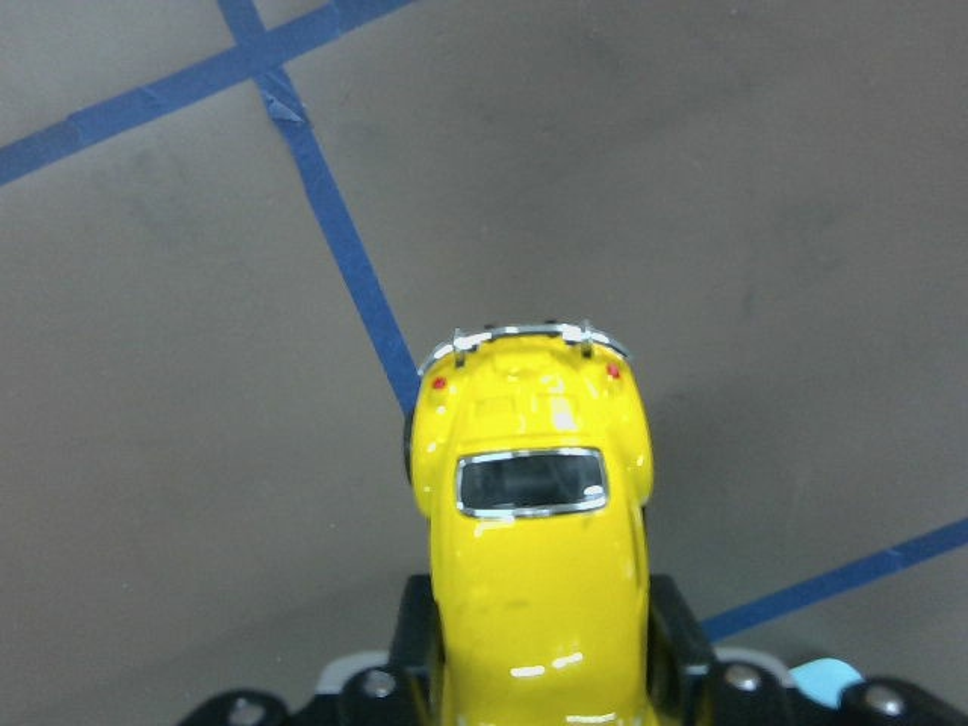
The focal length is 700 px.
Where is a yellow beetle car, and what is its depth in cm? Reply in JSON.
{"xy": [530, 446], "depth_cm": 12.7}
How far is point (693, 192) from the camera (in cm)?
22.2
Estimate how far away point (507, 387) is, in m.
0.134
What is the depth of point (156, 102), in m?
0.216
